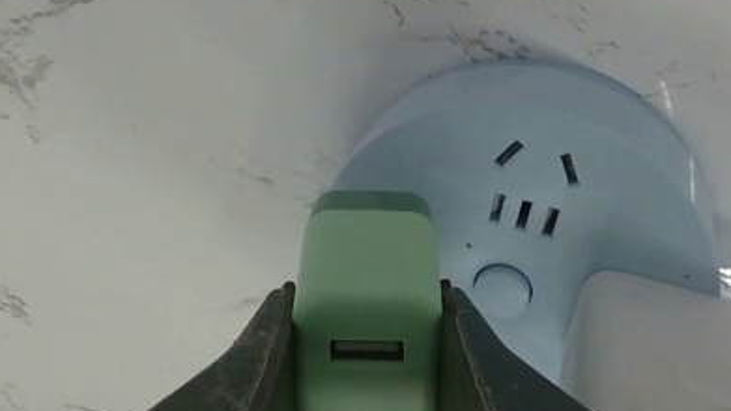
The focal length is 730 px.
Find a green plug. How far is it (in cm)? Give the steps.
Pixel: (367, 333)
Edge pixels: (295, 331), (435, 334)
Apparent size = sqrt((435 - 295)**2 + (334 - 331)**2) = 140 px
Real size ~ 2.4 cm
Depth = focal length * real size / apparent size = 730 * 2.4 / 140 = 12.5 cm
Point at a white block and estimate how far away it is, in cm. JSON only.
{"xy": [702, 363], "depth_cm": 14.0}
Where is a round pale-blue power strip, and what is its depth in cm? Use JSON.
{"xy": [543, 170], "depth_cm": 16.0}
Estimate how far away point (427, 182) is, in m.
0.169
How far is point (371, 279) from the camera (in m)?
0.129
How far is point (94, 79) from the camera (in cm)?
22.2
